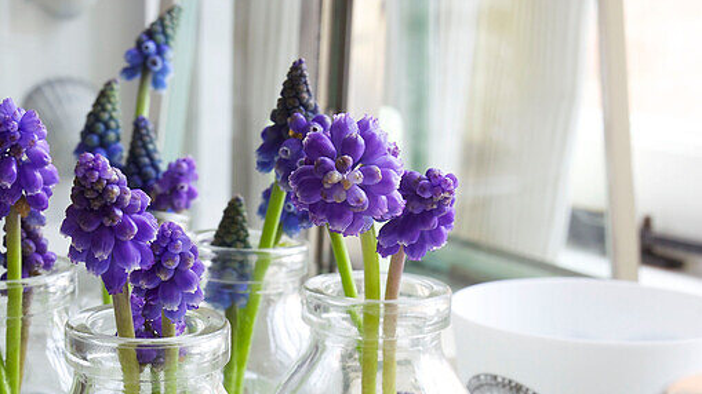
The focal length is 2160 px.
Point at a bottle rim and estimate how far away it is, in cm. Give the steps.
Pixel: (112, 345)
Edges: (64, 339), (228, 338)
Apparent size = sqrt((228 - 64)**2 + (339 - 338)**2) = 164 px
True size ~ 3.5 cm
Distance from the camera = focal length * true size / apparent size = 2160 * 3.5 / 164 = 46.1 cm
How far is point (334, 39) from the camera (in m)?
0.792
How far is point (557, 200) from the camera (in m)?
0.944
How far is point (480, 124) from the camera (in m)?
0.935
